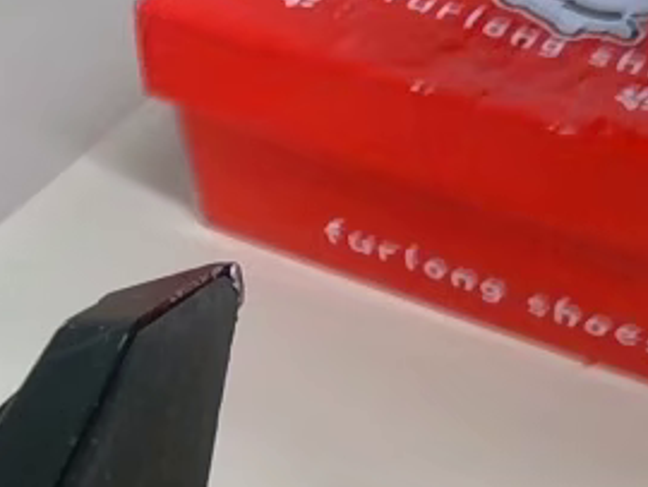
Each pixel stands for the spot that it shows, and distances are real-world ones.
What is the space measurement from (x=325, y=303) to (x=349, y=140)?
0.056m

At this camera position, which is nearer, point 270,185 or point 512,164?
point 512,164

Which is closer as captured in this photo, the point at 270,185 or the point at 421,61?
the point at 421,61

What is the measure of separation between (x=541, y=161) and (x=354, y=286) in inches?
3.35

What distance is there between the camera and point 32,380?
75 millimetres

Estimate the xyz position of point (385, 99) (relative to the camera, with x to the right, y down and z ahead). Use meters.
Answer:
(0.015, -0.035, 0.231)

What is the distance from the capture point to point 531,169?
21.8 cm

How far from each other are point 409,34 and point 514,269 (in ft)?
0.216

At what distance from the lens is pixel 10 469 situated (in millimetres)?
68

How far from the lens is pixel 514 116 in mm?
213

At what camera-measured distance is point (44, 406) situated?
0.072 m

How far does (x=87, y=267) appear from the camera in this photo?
0.297 m

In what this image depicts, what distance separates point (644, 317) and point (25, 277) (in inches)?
7.14

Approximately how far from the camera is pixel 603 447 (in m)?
0.239

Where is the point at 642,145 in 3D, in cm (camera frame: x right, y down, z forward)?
(7.0, -2.2, 20.0)

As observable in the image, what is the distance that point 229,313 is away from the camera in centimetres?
10.3

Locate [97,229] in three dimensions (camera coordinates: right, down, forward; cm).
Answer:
(-6.9, -0.4, 30.8)

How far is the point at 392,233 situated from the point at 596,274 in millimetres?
59

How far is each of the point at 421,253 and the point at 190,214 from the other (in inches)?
3.37

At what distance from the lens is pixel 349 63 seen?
9.13 inches
